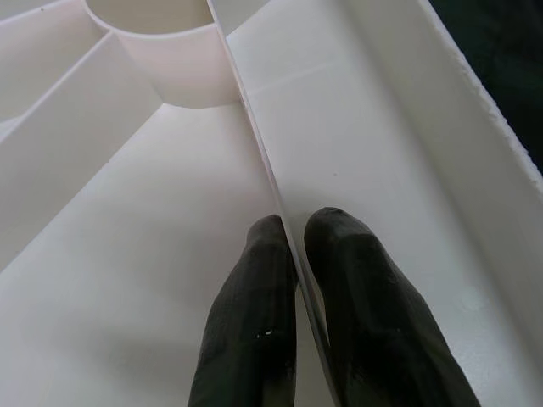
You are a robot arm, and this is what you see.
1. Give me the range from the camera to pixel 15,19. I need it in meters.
Around 0.13 m
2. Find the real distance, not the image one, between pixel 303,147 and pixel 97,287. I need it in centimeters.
Around 8 cm
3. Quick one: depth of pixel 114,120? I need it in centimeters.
Around 13 cm
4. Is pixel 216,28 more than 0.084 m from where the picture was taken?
Yes
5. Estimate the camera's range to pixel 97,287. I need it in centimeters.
Around 11 cm
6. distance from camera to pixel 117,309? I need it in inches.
Around 4 in
